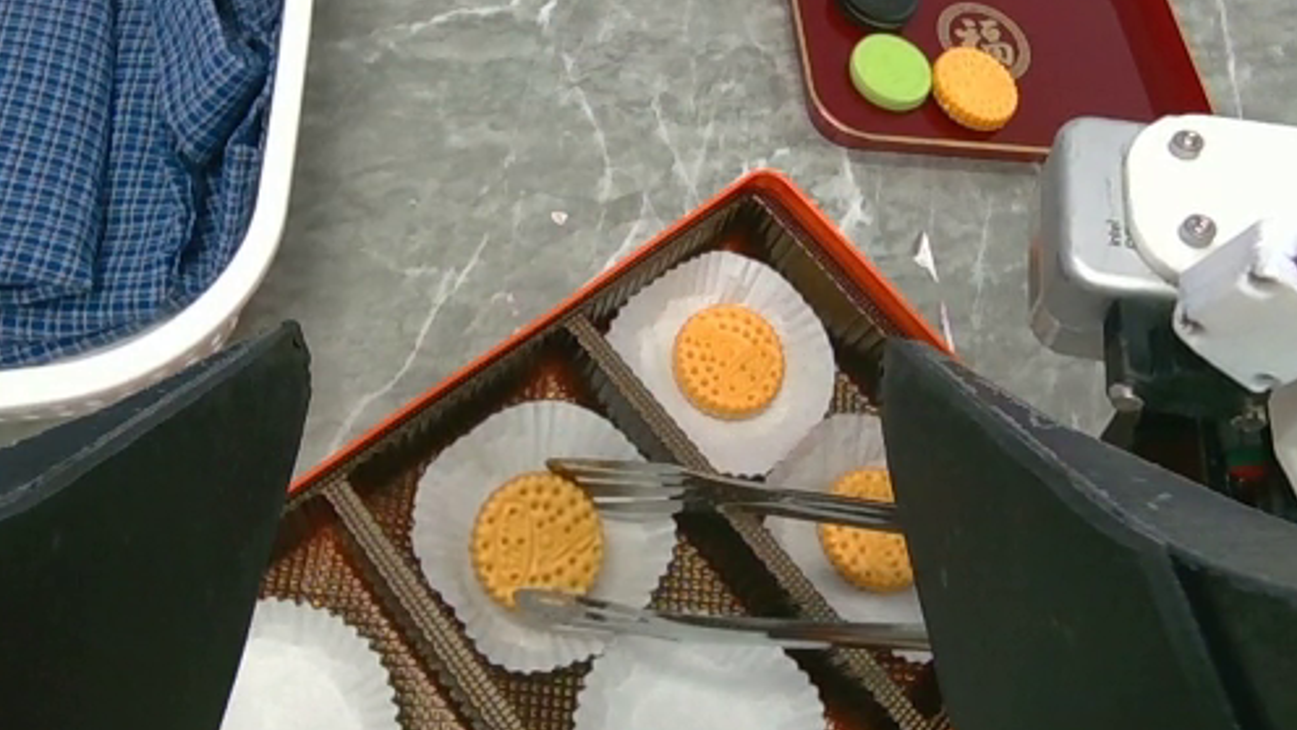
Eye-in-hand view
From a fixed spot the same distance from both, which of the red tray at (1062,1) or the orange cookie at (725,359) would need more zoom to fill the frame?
The orange cookie.
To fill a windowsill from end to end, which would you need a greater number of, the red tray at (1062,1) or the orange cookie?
The orange cookie.
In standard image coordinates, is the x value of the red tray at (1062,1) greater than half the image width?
Yes.
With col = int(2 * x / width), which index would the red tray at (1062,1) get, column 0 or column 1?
Column 1.
